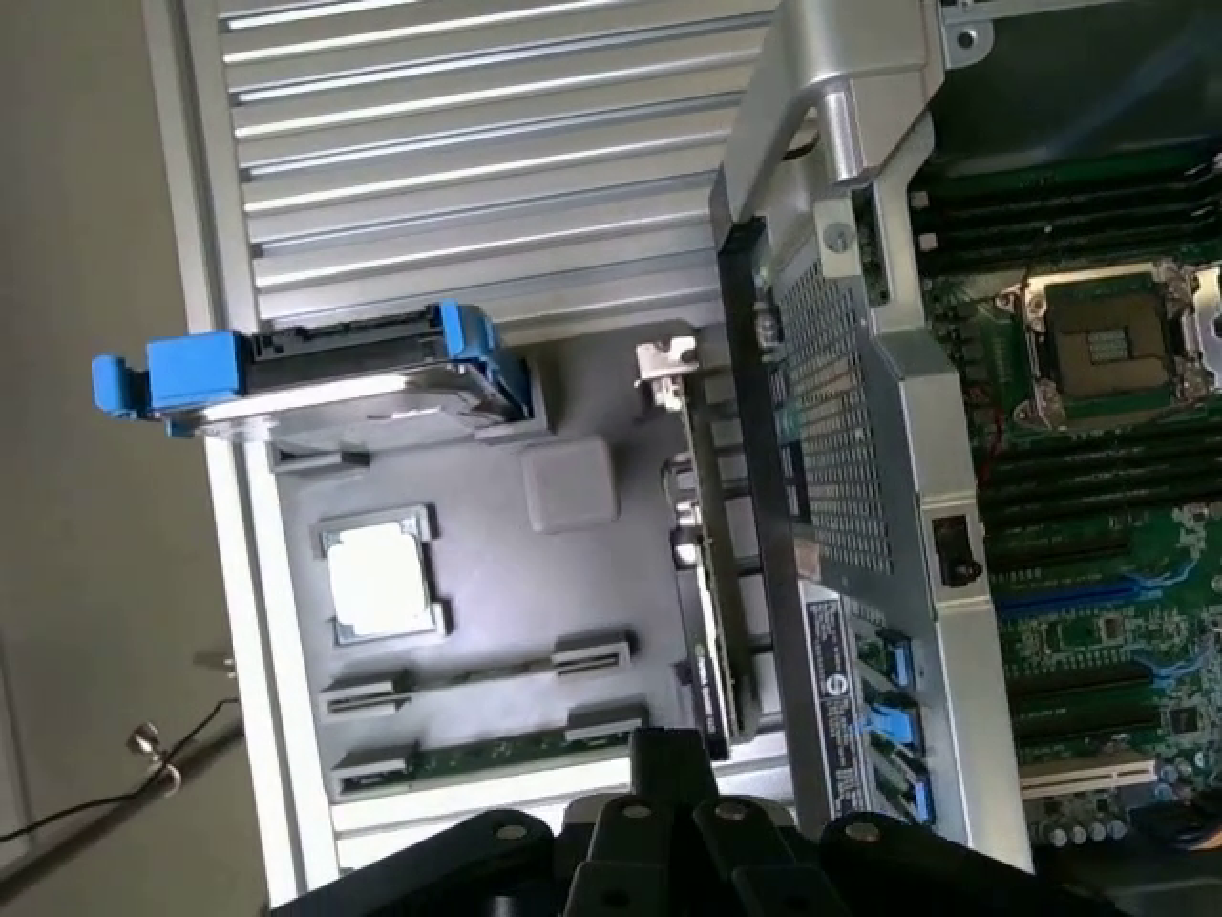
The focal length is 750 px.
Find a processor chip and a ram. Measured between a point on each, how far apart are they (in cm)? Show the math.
Processor chip: pixel (382, 577), depth: about 35.7 cm
Ram: pixel (495, 753), depth: about 36.0 cm
Difference in the image plane: about 10.0 cm
Depth difference = 36.0 - 35.7 = 0.3 cm
Straight-line distance = sqrt(difference in the image plane^2 + depth difference^2) = sqrt(10.0^2 + 0.3^2) = 10.0 cm
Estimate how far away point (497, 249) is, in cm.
38.5
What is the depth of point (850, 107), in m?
0.22
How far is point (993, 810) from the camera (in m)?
0.20
